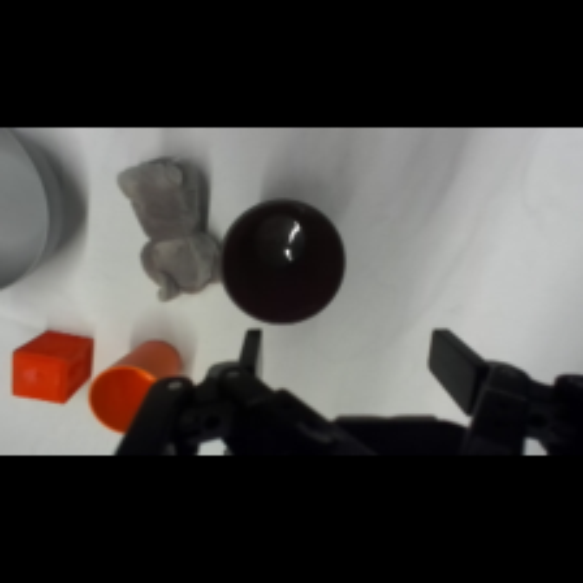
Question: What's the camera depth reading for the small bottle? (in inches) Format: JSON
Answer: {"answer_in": null}

Question: From this vantage point, how far off is pixel <162, 287>? (in inches) Format: JSON
Answer: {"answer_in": 11.7}

Question: At what distance from the camera does pixel <266, 274> appear? (in inches) Format: JSON
Answer: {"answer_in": 13.4}

